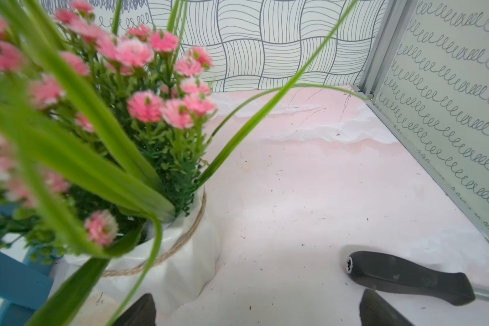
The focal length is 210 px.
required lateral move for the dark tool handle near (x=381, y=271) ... Right.
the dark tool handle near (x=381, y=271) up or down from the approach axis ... Down.
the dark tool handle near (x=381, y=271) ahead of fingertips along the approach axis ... 54 millimeters.
